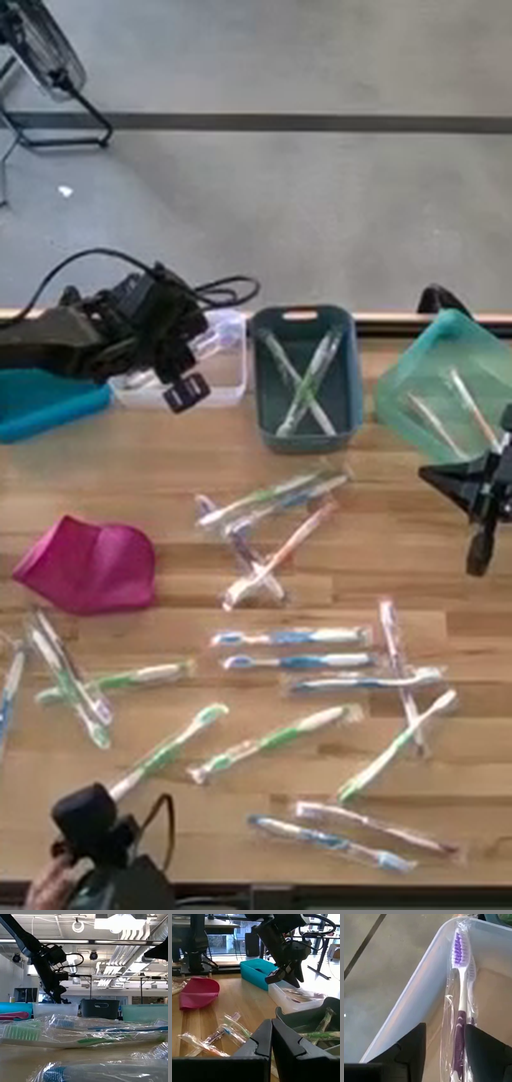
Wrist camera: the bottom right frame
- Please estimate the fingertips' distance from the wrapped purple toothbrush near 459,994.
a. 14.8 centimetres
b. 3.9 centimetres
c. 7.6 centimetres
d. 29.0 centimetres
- b
